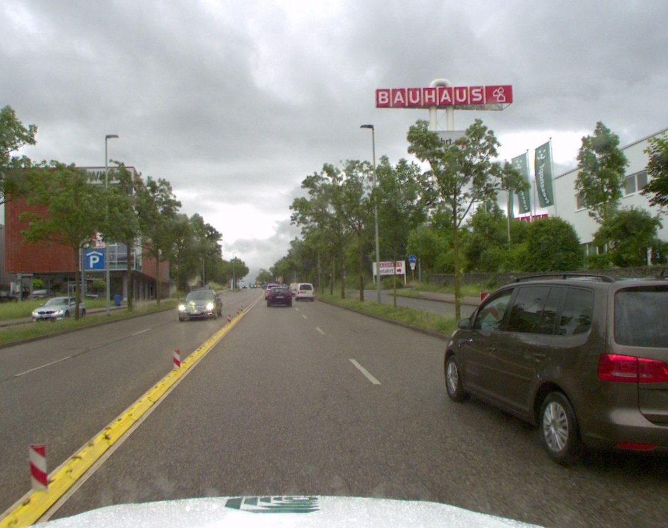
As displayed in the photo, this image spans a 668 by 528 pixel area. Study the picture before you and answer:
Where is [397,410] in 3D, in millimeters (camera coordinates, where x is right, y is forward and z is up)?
(723, 6965, -1763)

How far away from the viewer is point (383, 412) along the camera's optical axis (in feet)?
22.5

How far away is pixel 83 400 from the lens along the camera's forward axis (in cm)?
741

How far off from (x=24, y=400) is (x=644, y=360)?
743 centimetres

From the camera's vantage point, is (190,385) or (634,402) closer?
(634,402)

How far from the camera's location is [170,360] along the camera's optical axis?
11.4 metres

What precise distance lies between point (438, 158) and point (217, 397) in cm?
1322

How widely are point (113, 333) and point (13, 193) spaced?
5844 millimetres

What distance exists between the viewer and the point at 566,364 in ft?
16.1

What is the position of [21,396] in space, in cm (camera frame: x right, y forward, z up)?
(-467, 784, -194)

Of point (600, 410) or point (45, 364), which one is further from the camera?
point (45, 364)

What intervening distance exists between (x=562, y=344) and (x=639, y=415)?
99cm

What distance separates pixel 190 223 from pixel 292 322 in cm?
3498

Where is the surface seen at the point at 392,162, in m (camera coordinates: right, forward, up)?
(2.56, 27.69, 4.73)

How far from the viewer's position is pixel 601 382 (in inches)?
174

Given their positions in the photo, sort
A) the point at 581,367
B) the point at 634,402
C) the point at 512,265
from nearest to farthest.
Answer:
1. the point at 634,402
2. the point at 581,367
3. the point at 512,265

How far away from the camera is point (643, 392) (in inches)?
163

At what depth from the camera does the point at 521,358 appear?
5710 mm

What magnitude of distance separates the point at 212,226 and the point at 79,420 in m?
59.6

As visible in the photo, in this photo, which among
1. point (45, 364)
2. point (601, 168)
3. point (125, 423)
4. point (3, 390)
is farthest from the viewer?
point (601, 168)

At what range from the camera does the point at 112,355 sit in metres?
12.7

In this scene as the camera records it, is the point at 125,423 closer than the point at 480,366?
Yes

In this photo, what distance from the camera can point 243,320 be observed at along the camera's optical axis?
24.5m
